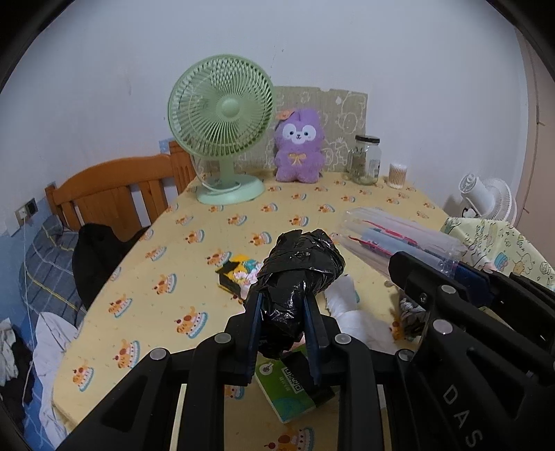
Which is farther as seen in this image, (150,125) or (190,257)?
(150,125)

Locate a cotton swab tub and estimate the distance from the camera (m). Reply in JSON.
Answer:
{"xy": [397, 175], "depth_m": 0.547}

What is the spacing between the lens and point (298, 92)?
52.8 centimetres

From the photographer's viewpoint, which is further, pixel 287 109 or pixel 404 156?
pixel 404 156

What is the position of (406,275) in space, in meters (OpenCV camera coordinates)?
(0.067, 0.018, 0.099)

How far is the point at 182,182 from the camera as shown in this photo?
2.136 feet

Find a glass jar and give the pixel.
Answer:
[366, 160]

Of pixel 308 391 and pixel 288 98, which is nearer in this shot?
pixel 308 391

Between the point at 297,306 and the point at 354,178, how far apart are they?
1.838ft

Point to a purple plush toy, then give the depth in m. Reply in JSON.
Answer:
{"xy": [300, 146], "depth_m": 0.529}

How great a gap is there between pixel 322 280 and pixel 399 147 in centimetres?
71.3

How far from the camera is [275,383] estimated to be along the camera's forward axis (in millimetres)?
137

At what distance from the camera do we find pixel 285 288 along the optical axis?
11.9 centimetres

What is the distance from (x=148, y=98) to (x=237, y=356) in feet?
2.61

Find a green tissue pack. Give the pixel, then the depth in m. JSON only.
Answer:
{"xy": [286, 389], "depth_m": 0.134}

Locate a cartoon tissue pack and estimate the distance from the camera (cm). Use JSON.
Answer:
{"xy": [236, 274], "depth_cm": 24.3}

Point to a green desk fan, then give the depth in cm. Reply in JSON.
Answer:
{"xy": [222, 139], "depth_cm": 35.9}

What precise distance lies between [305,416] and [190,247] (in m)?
0.29

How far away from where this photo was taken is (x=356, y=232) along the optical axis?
0.15m

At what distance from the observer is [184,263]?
0.30 metres

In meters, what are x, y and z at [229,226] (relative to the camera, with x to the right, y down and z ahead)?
(-0.093, -0.031, 0.389)

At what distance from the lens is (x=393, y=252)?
122 millimetres

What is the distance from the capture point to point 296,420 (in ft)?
0.43
